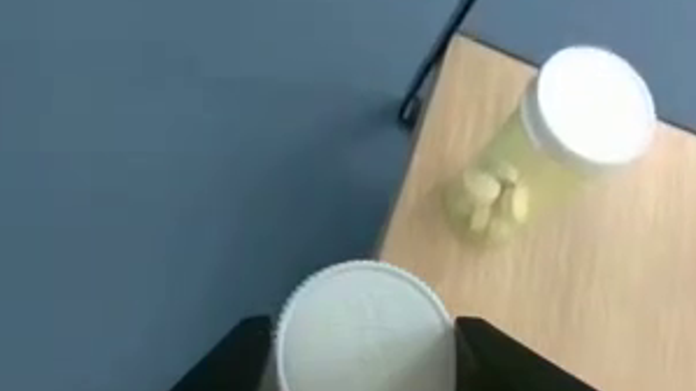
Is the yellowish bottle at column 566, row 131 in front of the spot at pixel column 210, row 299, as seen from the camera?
yes
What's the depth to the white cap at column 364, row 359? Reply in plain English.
0.100 meters from the camera.
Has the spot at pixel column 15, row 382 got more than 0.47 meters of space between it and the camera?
no
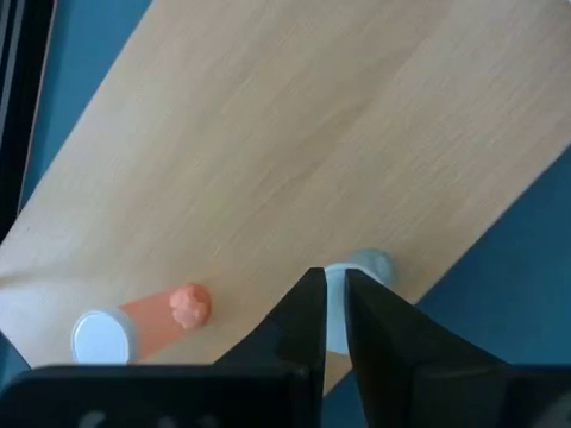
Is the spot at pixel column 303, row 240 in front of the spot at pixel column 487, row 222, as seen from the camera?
no
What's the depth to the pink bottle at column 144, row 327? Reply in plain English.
0.155 meters from the camera.
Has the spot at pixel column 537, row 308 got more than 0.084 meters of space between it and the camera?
yes
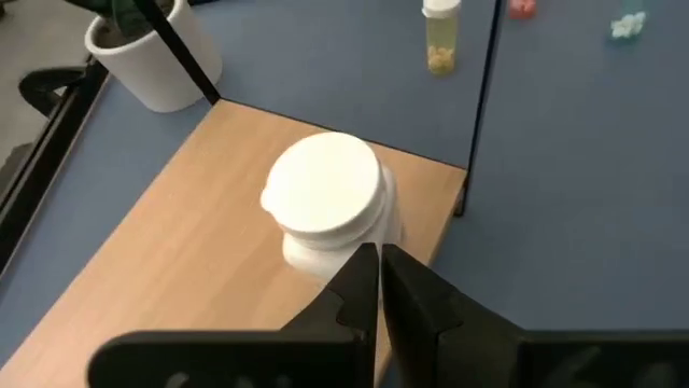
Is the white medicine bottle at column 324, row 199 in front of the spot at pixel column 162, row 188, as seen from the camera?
yes
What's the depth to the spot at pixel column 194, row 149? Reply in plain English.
0.254 meters from the camera.
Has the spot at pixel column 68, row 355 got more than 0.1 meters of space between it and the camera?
yes
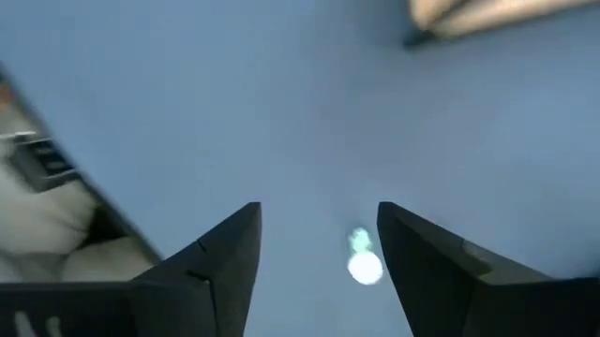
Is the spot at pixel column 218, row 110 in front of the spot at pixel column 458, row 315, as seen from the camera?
no
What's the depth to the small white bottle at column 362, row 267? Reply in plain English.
0.267 meters from the camera.
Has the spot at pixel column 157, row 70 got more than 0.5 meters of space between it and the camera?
no
